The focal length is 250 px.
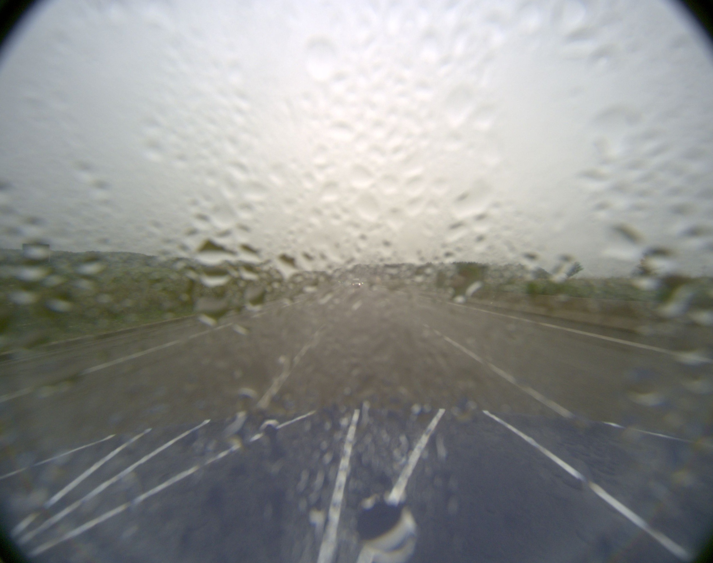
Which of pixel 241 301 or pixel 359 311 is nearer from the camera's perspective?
pixel 359 311

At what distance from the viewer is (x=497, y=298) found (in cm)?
1315

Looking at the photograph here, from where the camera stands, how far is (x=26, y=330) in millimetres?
8637

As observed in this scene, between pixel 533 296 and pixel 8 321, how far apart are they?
64.3 ft

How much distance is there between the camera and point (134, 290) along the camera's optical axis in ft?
46.5

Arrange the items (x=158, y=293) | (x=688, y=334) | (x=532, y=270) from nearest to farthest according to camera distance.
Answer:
(x=688, y=334) → (x=158, y=293) → (x=532, y=270)

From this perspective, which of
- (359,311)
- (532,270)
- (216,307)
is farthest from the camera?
(532,270)

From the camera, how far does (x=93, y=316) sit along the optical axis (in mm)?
10946

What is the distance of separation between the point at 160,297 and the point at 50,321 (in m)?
5.98

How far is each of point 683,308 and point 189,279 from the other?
22850 mm

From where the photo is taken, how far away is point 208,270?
93.7ft

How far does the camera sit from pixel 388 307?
15428 mm

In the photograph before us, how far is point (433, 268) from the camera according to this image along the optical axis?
3065 millimetres

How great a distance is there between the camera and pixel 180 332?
9.24 meters

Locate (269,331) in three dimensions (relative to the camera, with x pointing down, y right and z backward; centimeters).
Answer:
(167, -313, -889)

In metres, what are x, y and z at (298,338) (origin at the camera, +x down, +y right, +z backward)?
(1.65, -1.80, -7.58)

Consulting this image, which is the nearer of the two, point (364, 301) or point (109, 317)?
point (109, 317)

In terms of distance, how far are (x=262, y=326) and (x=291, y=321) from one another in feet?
4.33

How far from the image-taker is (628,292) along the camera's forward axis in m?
7.13

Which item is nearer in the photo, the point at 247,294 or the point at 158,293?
the point at 158,293

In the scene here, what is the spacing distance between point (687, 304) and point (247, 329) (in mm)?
12515

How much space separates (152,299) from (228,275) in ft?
44.2

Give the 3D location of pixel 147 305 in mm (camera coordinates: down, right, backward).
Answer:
(1159, -11778, -14003)
